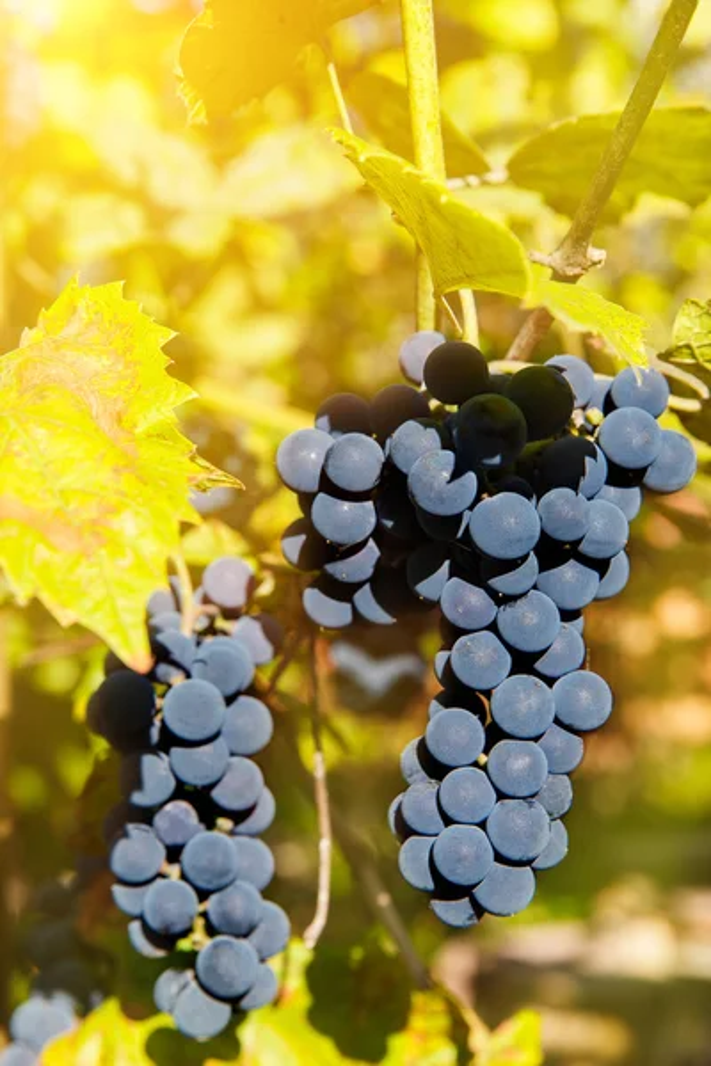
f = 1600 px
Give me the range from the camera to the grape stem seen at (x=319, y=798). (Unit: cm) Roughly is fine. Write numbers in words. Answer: Forty-two centimetres.
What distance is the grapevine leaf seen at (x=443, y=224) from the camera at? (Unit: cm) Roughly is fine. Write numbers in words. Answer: Thirty-three centimetres.
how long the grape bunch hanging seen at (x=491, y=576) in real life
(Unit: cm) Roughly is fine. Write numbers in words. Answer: Twelve centimetres.
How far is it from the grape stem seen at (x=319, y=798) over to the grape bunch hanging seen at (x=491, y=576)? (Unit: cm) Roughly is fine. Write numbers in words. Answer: Eleven centimetres.
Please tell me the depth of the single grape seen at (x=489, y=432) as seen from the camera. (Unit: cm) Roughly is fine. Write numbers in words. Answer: Thirty-four centimetres.
